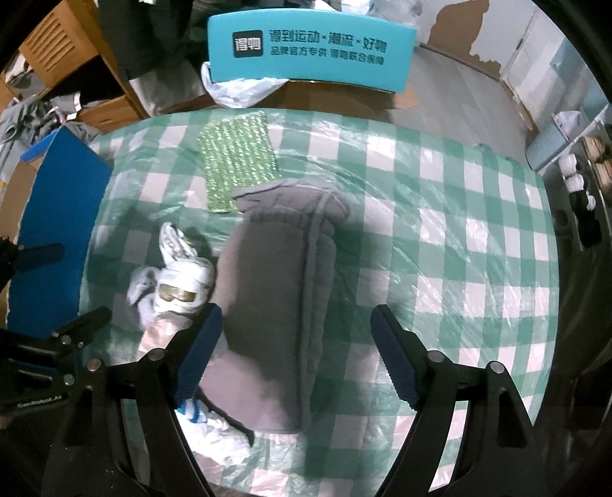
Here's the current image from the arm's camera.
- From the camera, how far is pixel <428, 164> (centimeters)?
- 21.5 centimeters or so.
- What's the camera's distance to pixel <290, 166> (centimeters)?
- About 22.7 centimeters.
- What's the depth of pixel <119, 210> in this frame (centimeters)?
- 21.2 centimeters or so.
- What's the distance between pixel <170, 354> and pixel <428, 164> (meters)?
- Roughly 0.269 meters.
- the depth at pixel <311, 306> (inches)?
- Estimated at 6.6 inches.
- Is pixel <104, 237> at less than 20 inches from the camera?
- yes
